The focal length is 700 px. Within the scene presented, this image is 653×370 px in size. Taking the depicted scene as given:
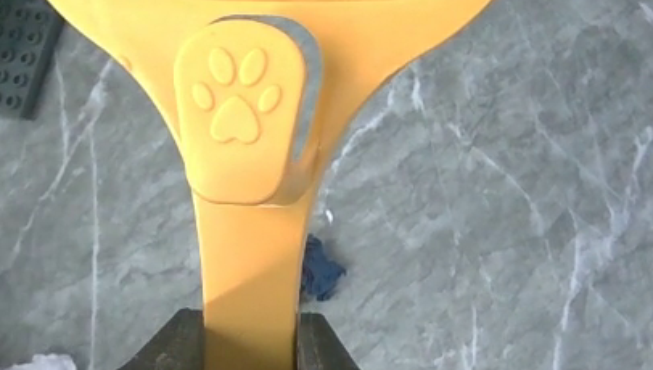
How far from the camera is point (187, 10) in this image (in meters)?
0.12

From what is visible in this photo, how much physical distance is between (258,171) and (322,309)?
303 millimetres

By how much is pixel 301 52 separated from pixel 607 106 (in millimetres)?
350

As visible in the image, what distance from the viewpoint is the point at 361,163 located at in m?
0.43

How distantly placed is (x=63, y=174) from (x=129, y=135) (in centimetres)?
5.3

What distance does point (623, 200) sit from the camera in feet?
1.31

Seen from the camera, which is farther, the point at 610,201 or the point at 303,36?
the point at 610,201

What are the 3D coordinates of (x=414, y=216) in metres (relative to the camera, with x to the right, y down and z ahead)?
(0.051, 0.019, 0.417)

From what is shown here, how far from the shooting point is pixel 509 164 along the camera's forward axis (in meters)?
0.42

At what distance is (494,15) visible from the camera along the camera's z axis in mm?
447

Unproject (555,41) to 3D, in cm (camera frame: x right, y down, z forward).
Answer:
(13.6, -8.5, 43.5)

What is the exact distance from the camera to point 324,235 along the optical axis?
42.3 centimetres

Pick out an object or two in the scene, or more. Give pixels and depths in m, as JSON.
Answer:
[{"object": "yellow slotted scoop", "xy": [258, 50], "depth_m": 0.111}]

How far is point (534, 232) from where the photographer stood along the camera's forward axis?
1.322ft

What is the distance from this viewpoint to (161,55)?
0.392 ft

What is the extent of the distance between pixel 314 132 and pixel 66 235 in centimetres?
37.6

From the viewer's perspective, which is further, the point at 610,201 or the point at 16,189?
the point at 16,189

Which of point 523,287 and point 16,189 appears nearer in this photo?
point 523,287
